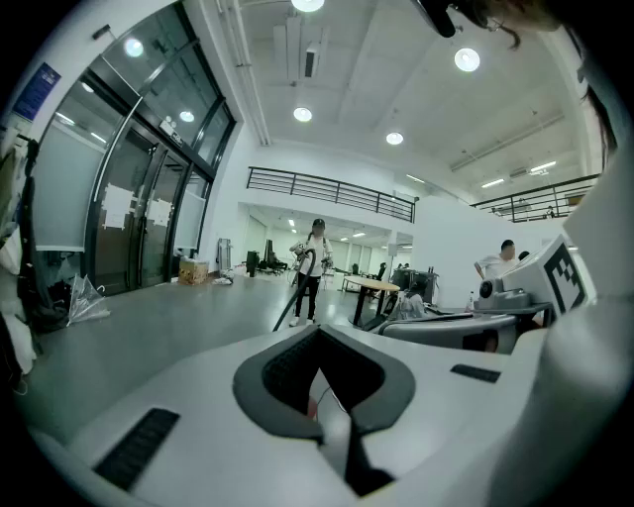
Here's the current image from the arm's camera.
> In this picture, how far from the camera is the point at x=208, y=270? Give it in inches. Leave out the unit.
126.6
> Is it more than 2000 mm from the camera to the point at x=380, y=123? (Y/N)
Y
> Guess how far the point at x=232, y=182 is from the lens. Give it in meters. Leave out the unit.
3.901
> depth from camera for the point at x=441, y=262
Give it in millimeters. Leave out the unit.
3845
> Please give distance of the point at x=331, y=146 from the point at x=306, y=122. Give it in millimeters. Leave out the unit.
1294
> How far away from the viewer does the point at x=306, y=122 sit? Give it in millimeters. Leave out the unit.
3986
